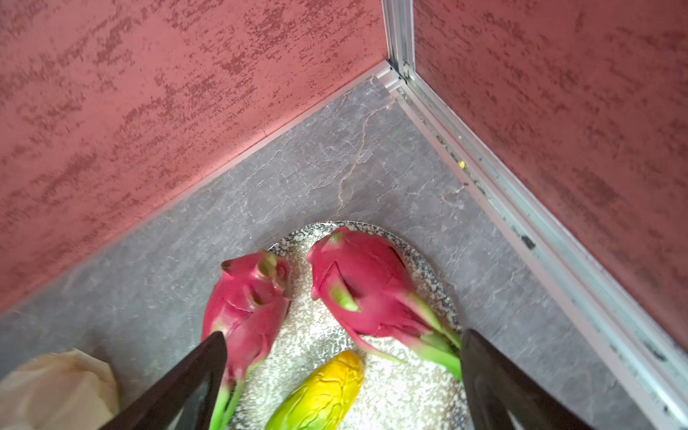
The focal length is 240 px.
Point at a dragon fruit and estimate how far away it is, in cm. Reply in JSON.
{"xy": [361, 276], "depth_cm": 21.3}
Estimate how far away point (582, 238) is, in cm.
27.5
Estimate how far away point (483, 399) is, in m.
0.080
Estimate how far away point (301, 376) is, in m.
0.273
